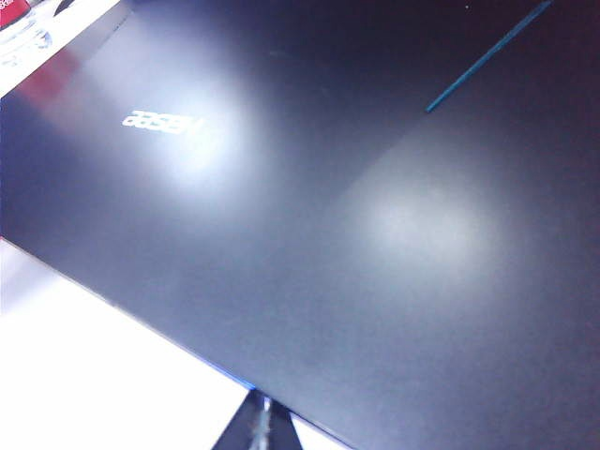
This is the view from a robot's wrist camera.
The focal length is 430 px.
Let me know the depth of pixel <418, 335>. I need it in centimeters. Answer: 9.1
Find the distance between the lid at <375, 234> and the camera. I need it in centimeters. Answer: 11.1
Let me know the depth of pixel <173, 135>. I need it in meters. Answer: 0.169
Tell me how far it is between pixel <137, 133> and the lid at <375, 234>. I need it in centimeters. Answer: 11.8
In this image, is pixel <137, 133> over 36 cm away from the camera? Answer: No.
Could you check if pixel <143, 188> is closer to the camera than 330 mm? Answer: Yes.
